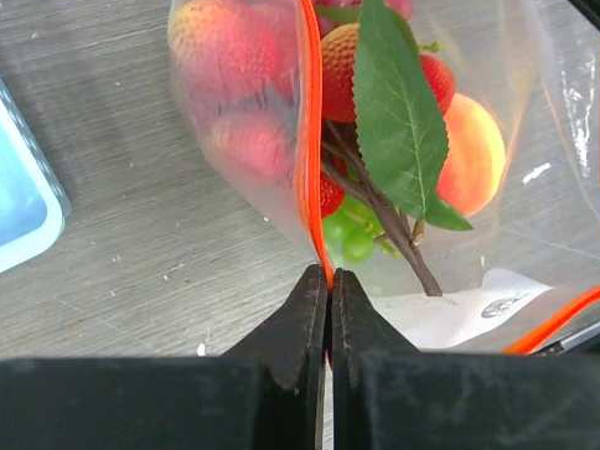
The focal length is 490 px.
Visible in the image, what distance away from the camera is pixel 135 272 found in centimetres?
33.2

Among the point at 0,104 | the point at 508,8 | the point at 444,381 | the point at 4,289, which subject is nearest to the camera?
the point at 444,381

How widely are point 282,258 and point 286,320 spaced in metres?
0.256

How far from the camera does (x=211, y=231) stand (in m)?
0.342

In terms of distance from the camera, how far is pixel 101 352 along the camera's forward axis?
1.079 feet

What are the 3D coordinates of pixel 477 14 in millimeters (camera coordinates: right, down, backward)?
(146, -173, -386)

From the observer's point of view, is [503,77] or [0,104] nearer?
[0,104]

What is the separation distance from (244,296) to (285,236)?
0.171 ft

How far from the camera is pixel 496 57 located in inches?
15.43

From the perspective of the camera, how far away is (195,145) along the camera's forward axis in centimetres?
33.6

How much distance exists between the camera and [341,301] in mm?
111

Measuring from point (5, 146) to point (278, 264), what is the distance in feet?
0.616

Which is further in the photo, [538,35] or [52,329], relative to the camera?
[538,35]

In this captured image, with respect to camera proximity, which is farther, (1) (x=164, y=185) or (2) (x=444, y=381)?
(1) (x=164, y=185)

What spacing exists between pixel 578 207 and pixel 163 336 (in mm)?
380

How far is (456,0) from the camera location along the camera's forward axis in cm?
38.0

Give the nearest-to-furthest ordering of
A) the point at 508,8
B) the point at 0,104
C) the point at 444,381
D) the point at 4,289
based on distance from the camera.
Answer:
the point at 444,381, the point at 0,104, the point at 4,289, the point at 508,8

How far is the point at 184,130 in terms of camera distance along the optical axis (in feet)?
1.096

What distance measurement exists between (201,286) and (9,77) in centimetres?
17.7

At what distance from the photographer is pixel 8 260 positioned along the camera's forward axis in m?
0.237

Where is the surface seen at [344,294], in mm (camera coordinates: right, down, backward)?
(11, 17, -116)

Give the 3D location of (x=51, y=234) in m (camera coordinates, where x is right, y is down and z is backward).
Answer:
(-0.119, 0.005, -0.241)
